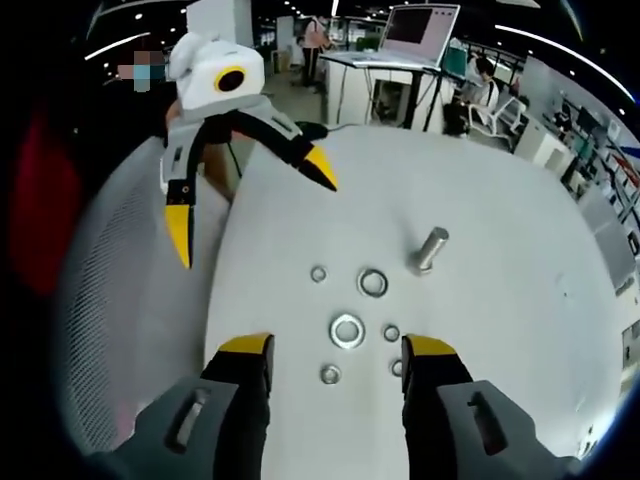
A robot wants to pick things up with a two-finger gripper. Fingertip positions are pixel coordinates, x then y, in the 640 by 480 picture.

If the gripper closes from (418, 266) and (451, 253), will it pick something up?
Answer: Yes

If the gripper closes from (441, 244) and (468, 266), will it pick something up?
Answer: No

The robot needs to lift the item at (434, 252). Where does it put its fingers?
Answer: [[415, 238], [444, 261]]

